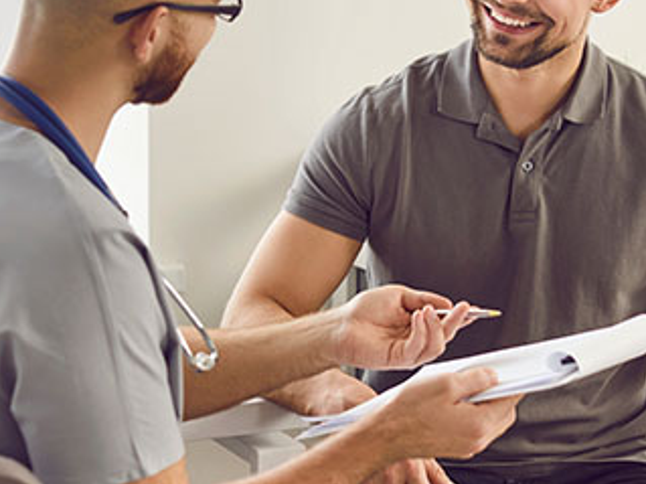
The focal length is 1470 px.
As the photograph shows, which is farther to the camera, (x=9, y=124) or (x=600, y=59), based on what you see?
(x=600, y=59)

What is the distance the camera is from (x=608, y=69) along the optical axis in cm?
184

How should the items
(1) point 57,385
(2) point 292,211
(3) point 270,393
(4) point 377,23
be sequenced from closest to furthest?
(1) point 57,385, (3) point 270,393, (2) point 292,211, (4) point 377,23

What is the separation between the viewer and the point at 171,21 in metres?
1.18

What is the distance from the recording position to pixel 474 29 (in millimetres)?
1799

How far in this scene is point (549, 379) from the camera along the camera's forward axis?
1254mm

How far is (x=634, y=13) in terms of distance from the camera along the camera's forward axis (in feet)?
8.08

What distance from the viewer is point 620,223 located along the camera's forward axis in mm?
1753

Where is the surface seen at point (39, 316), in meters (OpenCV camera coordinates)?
(-0.20, 0.05, 1.03)

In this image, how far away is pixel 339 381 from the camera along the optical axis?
160 centimetres

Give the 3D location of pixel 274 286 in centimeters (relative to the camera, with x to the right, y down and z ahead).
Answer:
(-6, 5, 179)

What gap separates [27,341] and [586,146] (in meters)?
0.93

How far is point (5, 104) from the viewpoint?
1.16 m

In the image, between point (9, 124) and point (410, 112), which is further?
point (410, 112)

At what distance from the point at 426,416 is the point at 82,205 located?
1.22ft

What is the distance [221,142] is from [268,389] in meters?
0.72

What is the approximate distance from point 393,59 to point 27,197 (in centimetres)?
129

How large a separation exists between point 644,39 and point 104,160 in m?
0.93

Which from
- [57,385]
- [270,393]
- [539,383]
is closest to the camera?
[57,385]

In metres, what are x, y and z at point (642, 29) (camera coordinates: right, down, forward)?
(0.54, -0.36, 2.47)

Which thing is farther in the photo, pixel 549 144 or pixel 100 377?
pixel 549 144

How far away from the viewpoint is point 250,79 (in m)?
2.19

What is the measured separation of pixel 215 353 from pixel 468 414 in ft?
0.86
